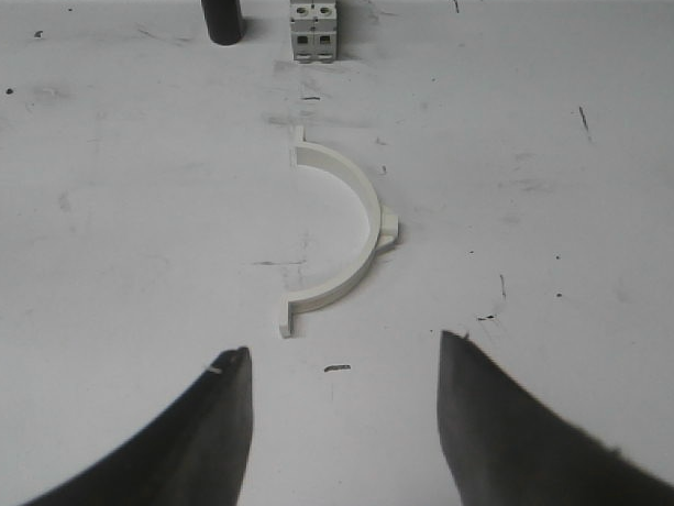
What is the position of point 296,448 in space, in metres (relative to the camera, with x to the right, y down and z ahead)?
(-0.023, 0.108, 0.304)

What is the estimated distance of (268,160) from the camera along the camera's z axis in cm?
39.8

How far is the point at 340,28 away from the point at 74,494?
1.491 ft

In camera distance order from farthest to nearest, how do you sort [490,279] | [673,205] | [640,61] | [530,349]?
[640,61]
[673,205]
[490,279]
[530,349]

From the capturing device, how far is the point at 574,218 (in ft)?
1.231

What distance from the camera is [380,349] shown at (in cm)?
33.1

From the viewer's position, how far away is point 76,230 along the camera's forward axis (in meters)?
0.370

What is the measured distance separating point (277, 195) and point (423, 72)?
164mm

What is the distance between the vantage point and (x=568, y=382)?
0.322 metres

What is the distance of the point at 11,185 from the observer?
38.7 centimetres

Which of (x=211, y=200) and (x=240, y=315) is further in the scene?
(x=211, y=200)

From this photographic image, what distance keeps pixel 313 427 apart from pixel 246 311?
8.3 centimetres

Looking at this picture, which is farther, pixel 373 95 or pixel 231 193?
pixel 373 95

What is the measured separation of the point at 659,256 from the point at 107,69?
17.06 inches

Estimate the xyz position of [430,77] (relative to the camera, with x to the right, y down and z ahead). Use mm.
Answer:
(76, -142, 436)

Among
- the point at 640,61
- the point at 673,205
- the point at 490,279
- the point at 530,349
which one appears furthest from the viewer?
the point at 640,61

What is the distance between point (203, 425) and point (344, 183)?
1.035 feet

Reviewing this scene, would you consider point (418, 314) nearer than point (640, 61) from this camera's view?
Yes

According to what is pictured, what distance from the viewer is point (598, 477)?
2.61 inches

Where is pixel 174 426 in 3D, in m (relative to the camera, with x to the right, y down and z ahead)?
(-0.025, 0.026, 0.083)

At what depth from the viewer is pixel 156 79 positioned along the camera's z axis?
0.433 m

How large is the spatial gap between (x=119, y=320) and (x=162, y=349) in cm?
3.5

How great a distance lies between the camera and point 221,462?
0.090 m
